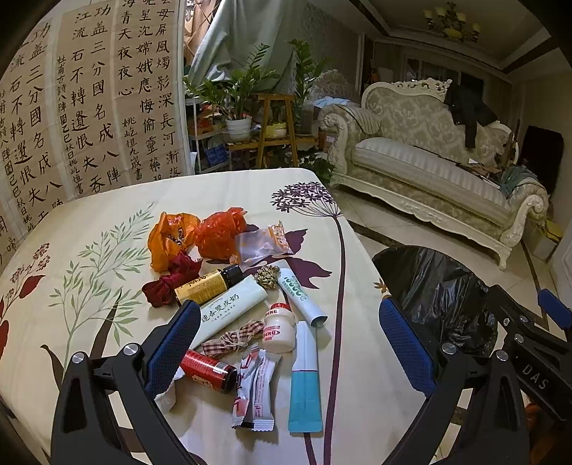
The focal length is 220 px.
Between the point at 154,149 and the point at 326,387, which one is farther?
the point at 154,149

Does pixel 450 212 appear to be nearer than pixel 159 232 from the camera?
No

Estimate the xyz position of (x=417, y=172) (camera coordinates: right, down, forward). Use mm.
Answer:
(862, -401, 1240)

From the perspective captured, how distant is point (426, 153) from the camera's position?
1.370 m

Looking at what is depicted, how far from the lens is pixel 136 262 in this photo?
23.9 centimetres

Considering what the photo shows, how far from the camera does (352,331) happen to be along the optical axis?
0.179 metres

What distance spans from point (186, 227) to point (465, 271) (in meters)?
0.506

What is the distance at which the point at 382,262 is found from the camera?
38.2 centimetres

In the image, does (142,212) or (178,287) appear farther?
(142,212)

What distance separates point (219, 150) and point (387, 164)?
114.8 cm

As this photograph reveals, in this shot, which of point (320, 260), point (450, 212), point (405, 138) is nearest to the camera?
point (320, 260)

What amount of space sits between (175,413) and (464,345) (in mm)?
442

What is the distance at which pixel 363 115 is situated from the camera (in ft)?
5.108

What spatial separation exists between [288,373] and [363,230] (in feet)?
4.362

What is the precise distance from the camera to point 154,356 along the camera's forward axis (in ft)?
0.201

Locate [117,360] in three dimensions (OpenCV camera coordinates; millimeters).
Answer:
(-61, 45, 52)

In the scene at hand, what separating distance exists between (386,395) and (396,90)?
2.339 m

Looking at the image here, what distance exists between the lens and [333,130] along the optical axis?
4.975ft

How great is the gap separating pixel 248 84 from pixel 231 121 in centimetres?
24.1

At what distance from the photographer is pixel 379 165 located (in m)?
1.387

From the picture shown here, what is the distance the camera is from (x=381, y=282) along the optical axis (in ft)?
0.738

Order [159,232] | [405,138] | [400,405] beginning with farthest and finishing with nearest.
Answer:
[405,138] → [159,232] → [400,405]

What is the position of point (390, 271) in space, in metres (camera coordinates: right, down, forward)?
(0.208, 0.076, 0.400)
